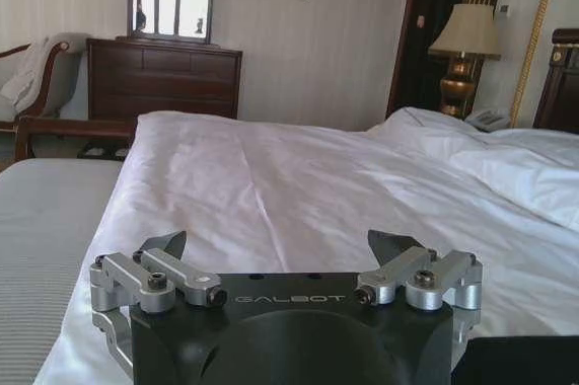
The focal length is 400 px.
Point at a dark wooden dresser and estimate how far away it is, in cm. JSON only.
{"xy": [136, 76], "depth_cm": 305.9}
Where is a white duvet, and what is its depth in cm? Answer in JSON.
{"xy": [267, 198], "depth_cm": 92.9}
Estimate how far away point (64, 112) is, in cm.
341.7
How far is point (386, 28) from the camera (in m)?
3.784
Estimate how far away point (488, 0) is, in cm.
269.3
